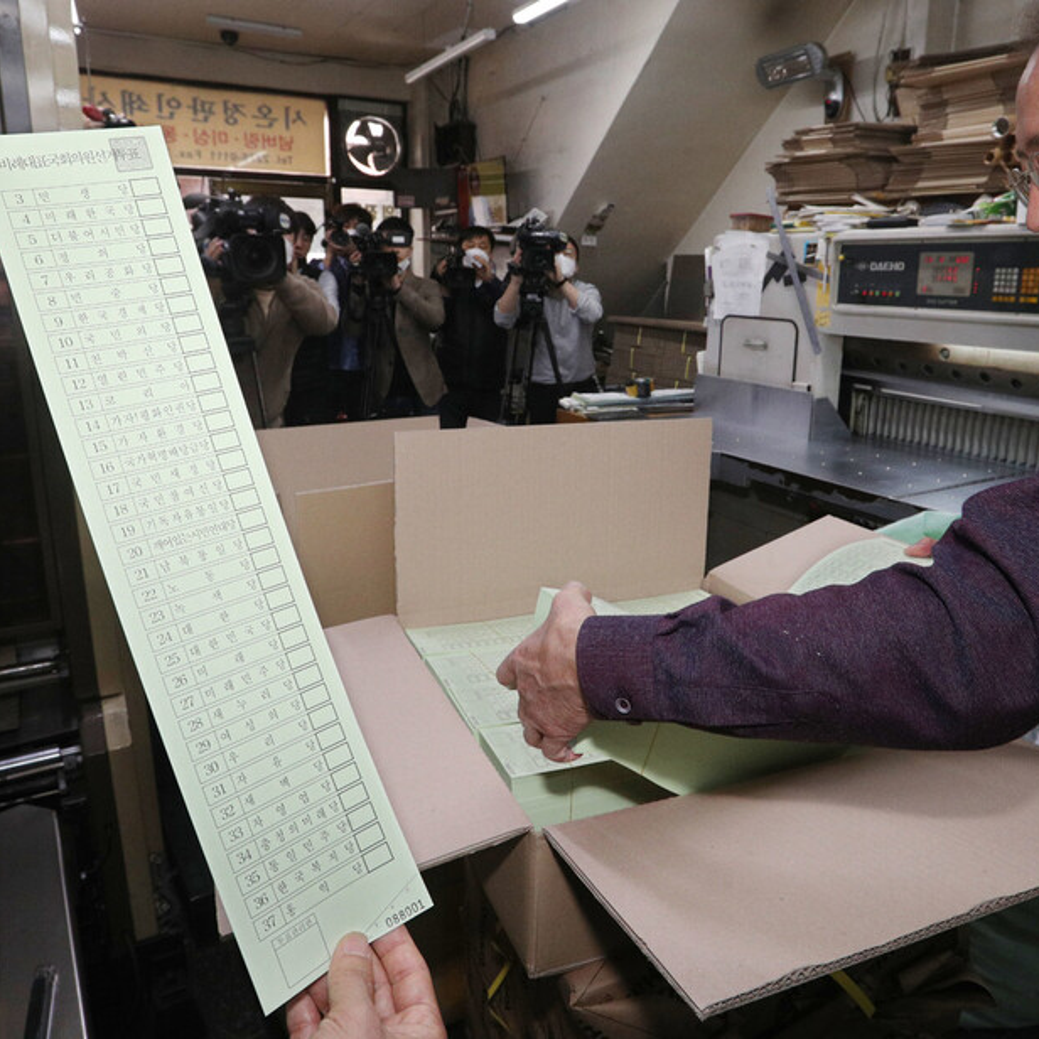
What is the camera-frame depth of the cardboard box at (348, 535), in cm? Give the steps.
Edges: (344, 423), (344, 624)
True span parallel to the image plane ≈ 28.0 cm
Span in pixels = 624 - 423 = 201 px
Focal length ≈ 850 px
Distance = focal length · true span / span in pixels = 850 · 28.0 / 201 = 118.4 cm
